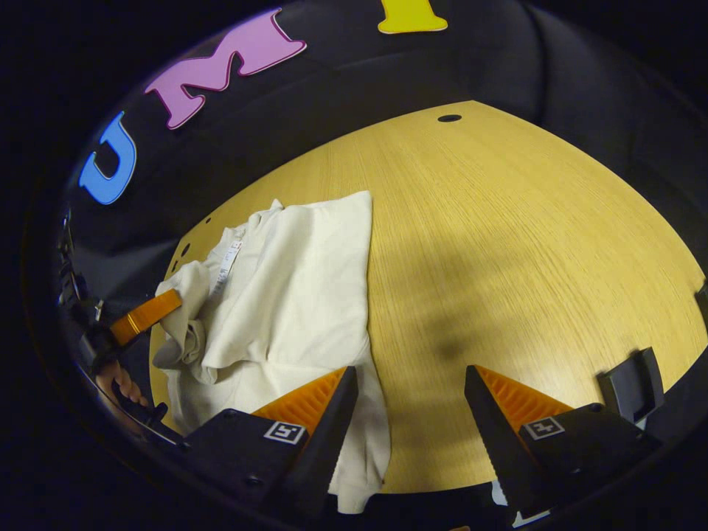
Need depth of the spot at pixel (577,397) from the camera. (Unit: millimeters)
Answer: Close to 91 mm.
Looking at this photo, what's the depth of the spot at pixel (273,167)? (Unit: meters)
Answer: It's roughly 0.629 m from the lens.
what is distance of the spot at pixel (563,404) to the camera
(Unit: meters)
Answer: Somewhere near 0.058 m.
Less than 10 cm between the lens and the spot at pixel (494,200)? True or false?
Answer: False
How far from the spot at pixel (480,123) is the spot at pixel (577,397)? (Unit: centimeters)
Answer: approx 54.0 cm
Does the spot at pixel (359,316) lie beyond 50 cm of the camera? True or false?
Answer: False
